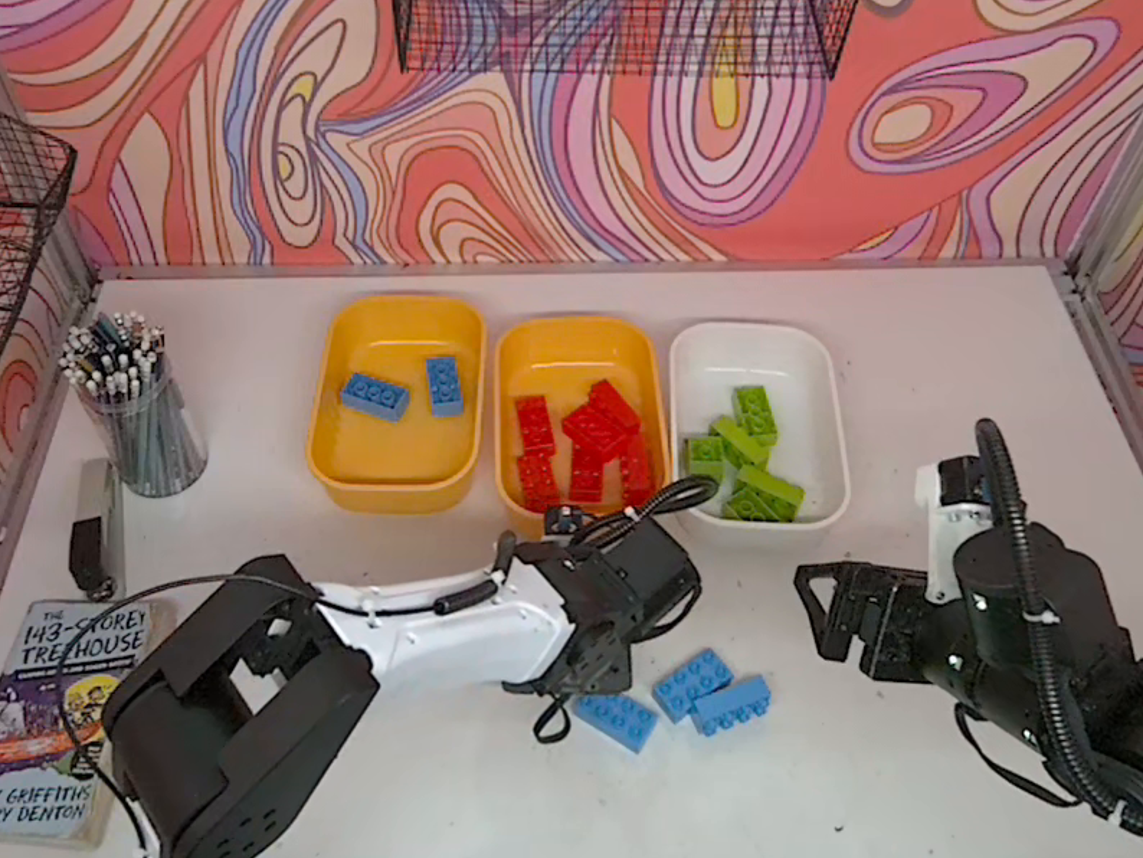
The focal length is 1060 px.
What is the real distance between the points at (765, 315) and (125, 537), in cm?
72.2
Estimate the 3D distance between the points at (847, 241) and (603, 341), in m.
0.367
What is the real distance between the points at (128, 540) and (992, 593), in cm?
78.4
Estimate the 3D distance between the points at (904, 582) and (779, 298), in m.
0.613
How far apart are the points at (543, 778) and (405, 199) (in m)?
0.656
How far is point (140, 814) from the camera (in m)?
0.525
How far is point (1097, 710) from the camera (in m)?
0.544
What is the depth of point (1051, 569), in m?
0.542
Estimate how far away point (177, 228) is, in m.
1.238
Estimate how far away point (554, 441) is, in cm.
106.7
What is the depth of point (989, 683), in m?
0.599
